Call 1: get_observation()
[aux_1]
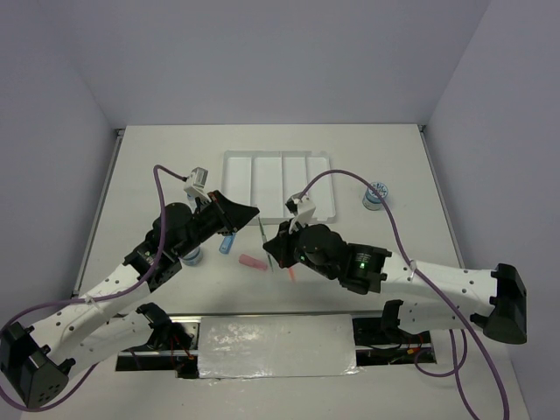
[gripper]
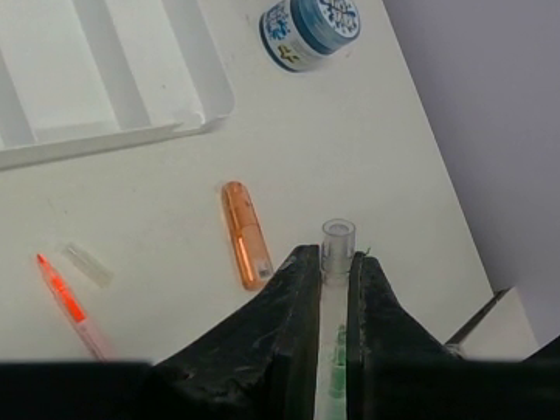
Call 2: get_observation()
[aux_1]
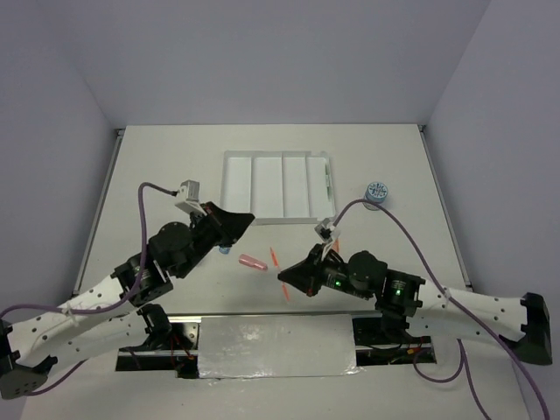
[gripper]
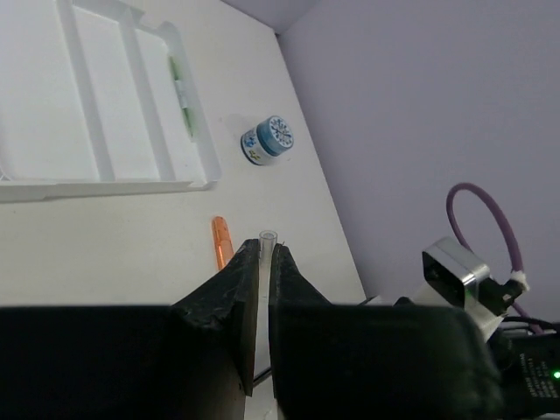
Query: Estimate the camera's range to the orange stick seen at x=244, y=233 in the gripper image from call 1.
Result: 47.0 centimeters.
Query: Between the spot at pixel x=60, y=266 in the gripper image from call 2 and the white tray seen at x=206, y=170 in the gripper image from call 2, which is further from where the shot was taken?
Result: The white tray seen at x=206, y=170 in the gripper image from call 2.
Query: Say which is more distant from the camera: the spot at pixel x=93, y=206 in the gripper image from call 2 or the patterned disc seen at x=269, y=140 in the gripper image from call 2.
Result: The patterned disc seen at x=269, y=140 in the gripper image from call 2.
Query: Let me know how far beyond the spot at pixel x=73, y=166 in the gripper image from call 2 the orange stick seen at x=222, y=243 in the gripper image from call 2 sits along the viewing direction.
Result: 11.4 centimeters.
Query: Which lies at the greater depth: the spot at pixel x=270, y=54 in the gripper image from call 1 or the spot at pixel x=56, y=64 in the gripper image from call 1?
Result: The spot at pixel x=270, y=54 in the gripper image from call 1.
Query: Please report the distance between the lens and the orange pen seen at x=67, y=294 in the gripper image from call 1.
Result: 37.1 centimeters.
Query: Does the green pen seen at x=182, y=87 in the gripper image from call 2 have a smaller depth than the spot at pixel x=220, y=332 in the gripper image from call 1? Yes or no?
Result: No.
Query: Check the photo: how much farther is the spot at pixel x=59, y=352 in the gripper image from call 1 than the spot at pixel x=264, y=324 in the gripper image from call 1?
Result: 26.4 centimeters.
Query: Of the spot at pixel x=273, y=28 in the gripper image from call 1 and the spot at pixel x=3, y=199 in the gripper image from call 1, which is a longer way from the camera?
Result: The spot at pixel x=273, y=28 in the gripper image from call 1.
